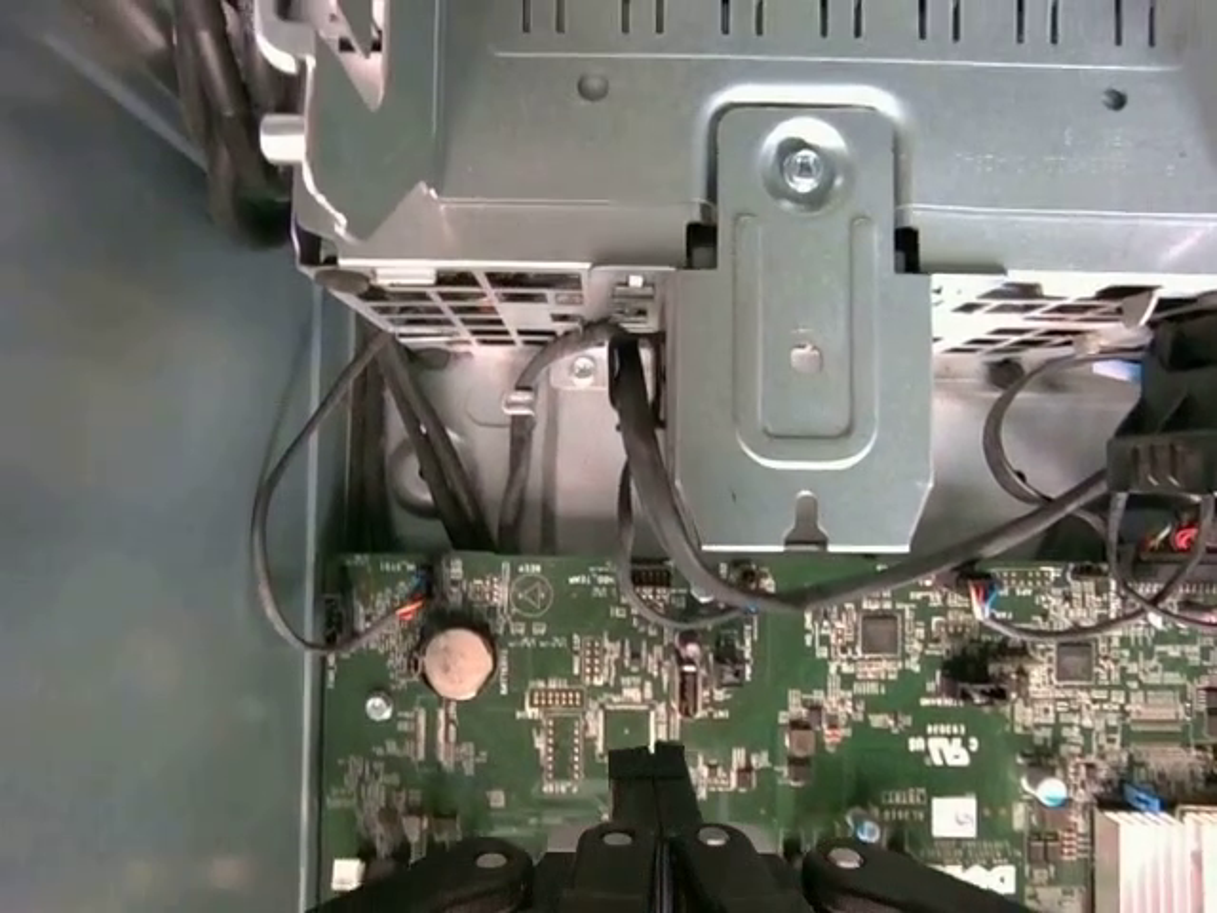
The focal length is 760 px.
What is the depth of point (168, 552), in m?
0.146
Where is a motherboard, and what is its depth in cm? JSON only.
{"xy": [877, 721], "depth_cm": 22.0}
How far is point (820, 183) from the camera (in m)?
0.142
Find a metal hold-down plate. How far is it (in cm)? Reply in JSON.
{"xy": [801, 381], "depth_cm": 14.0}
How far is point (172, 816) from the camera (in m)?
0.147
